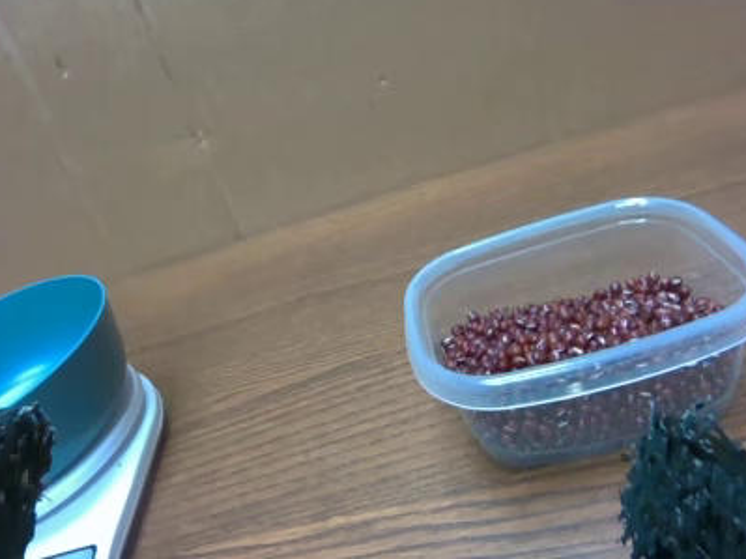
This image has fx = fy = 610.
### In the picture, is the scale near (86, 505) further left or further right than the bowl near (565, 410)?
left

### Direction in the image for moving the bowl near (565, 410) to the scale near (86, 505)? Answer up or down.
down

